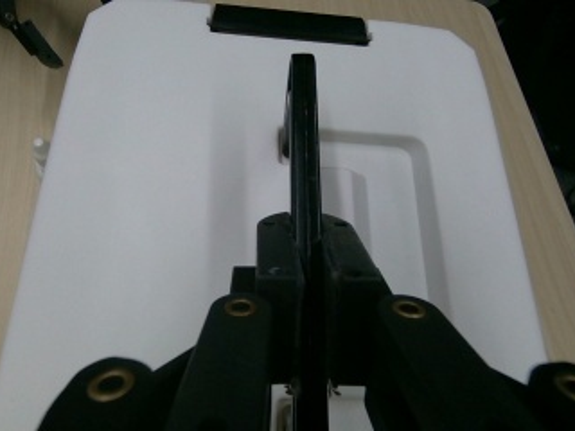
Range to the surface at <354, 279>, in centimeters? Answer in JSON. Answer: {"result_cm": 7.4}
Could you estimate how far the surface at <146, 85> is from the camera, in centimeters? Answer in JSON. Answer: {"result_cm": 14.7}
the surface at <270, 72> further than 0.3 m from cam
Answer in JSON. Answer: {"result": false}
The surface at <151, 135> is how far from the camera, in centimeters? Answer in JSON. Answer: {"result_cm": 13.7}
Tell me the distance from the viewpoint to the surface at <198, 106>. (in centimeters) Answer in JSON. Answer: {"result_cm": 14.8}
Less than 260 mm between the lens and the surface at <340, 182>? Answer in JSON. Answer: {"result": true}
